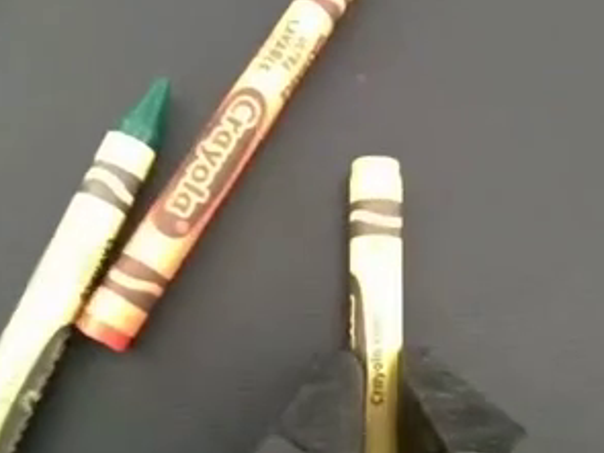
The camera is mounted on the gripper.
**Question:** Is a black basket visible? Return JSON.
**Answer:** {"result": false}

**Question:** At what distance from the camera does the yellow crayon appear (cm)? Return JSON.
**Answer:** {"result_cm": 11.0}

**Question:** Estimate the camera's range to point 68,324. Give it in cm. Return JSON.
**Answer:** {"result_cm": 10.4}

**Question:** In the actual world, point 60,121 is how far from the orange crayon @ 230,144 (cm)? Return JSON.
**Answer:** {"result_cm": 3.2}

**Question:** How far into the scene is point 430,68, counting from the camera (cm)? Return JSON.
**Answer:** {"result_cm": 12.6}

